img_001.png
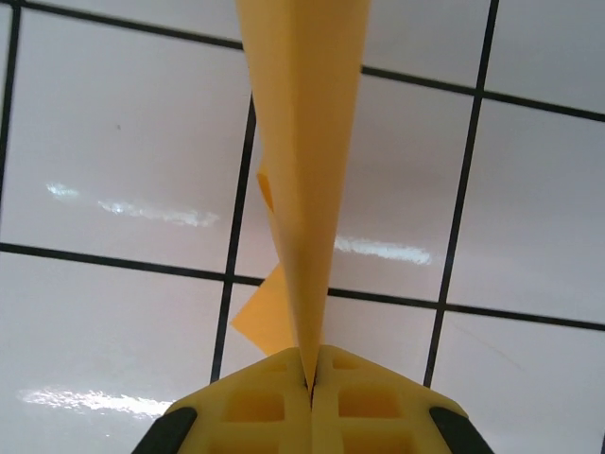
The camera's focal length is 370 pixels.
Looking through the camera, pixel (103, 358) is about sixteen centimetres away.
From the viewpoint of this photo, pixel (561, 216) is eighteen centimetres away.
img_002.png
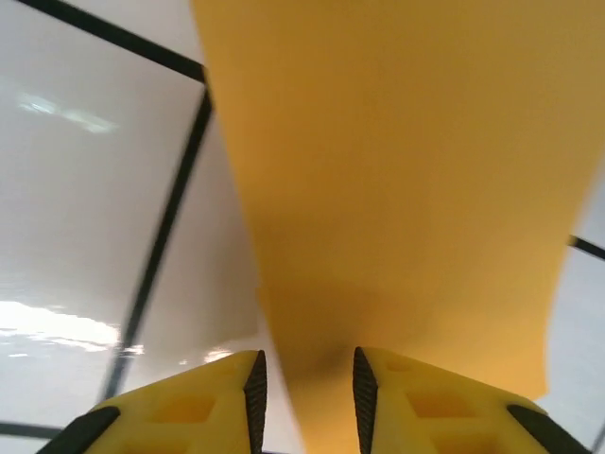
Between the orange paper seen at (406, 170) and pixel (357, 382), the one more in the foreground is pixel (357, 382).
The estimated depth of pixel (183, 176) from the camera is nine centimetres.
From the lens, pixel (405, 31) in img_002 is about ten centimetres away.
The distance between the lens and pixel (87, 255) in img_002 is nine centimetres.
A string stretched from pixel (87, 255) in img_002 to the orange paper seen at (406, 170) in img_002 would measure nine centimetres.
